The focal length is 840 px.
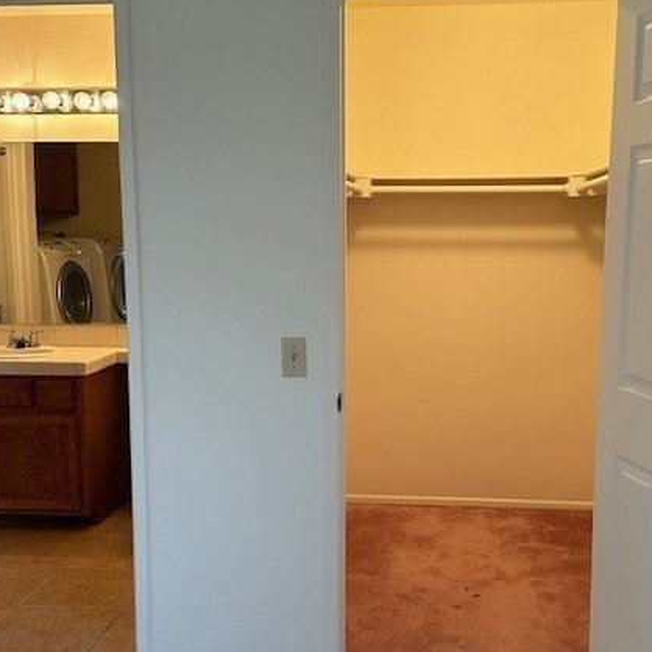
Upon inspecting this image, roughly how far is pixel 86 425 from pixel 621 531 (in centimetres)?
257

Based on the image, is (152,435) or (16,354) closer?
(152,435)

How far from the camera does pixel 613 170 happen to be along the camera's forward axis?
2.12 m

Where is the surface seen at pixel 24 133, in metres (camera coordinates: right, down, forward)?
(-1.53, -0.97, 4.35)

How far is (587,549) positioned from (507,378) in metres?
0.92

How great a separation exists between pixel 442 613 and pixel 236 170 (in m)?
1.78

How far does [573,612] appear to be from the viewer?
3034 mm

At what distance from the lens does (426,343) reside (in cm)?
416

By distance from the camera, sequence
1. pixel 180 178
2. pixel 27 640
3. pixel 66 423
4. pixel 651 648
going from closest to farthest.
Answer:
pixel 651 648, pixel 180 178, pixel 27 640, pixel 66 423

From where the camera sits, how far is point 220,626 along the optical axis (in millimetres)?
2434

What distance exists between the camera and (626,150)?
6.76ft

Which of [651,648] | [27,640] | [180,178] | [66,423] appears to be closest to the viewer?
[651,648]

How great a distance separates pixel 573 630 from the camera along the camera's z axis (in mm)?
2878

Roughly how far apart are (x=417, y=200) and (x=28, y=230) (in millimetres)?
1964

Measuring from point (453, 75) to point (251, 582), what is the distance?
2.61m

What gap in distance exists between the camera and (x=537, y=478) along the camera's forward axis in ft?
13.7

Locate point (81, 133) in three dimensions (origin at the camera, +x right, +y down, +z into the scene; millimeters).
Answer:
(-1228, -967, 4312)

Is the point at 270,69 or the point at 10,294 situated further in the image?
the point at 10,294

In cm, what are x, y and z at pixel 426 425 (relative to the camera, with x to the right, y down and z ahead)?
(51, 50, 421)

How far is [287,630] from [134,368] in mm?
880

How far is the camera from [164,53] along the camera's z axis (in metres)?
2.29

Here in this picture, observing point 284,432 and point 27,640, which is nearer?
point 284,432

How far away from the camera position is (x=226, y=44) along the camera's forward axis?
89.2 inches
